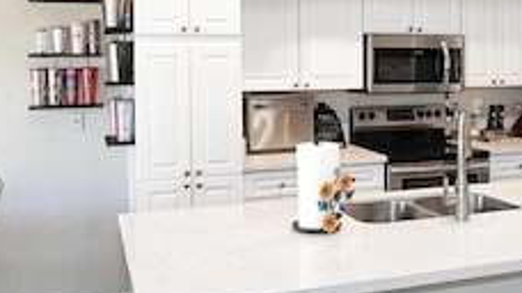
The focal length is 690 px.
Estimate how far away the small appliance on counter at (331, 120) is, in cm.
483.8
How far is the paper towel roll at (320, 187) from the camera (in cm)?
240.2
